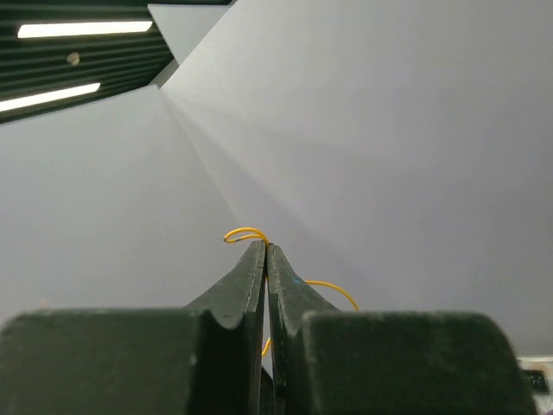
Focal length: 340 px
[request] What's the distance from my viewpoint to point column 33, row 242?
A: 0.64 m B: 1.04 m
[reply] A: 0.64 m
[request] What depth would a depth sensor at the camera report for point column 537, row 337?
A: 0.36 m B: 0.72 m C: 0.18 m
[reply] B: 0.72 m
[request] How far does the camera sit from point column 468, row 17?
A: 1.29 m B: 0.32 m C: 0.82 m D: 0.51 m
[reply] D: 0.51 m
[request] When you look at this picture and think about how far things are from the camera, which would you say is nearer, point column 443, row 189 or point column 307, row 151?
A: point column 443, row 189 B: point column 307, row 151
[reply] A: point column 443, row 189
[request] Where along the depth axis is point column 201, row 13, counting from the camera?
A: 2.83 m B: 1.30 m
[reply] B: 1.30 m
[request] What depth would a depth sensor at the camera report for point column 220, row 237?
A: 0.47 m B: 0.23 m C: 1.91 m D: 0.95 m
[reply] D: 0.95 m
